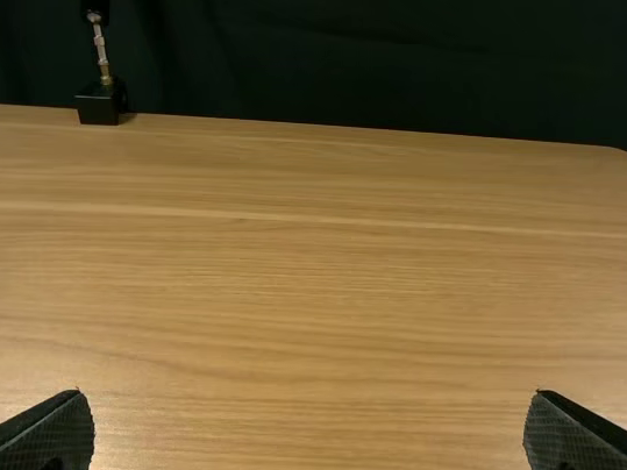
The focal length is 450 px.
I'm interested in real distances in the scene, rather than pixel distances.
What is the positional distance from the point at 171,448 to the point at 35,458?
0.564 ft

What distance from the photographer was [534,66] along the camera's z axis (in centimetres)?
64.8

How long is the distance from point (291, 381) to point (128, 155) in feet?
1.12

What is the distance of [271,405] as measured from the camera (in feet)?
0.84

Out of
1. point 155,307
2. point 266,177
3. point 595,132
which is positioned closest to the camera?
point 155,307

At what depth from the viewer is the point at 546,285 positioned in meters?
0.37

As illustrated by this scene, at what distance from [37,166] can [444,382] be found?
17.13 inches

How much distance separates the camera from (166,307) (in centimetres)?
31.1

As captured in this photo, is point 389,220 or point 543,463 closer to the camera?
point 543,463

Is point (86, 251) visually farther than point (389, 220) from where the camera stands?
No

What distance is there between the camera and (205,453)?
228 mm

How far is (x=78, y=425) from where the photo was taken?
88 mm

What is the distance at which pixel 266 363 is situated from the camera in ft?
0.91

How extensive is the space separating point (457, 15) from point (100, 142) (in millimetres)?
490

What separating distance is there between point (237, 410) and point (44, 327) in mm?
142

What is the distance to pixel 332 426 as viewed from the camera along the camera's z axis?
9.73 inches

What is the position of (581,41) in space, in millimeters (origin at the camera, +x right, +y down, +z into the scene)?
(366, -265, 626)

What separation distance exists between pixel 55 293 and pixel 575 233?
1.492ft

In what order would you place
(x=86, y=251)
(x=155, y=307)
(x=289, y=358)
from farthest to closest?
(x=86, y=251)
(x=155, y=307)
(x=289, y=358)

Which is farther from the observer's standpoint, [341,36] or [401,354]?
[341,36]

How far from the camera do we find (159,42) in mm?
664

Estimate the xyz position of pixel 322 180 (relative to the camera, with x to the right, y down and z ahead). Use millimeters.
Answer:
(10, -57, 482)

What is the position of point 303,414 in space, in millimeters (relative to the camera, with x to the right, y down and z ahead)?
(-6, 102, 252)
